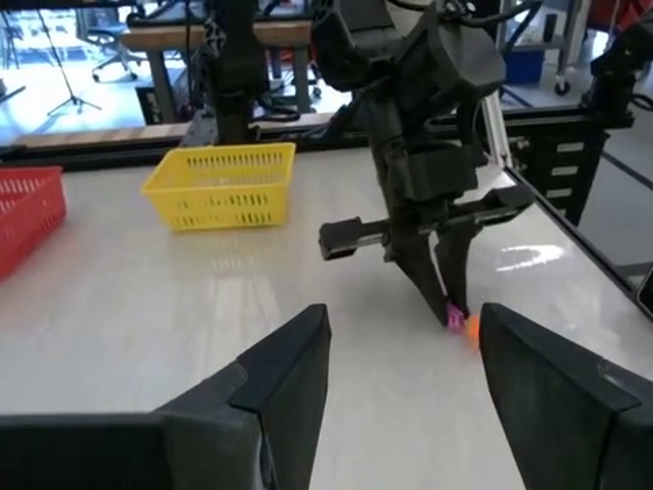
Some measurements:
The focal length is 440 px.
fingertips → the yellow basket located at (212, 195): 38.5cm
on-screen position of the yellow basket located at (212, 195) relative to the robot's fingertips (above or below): above
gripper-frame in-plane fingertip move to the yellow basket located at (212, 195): 16.5cm to the left, 4.6cm down
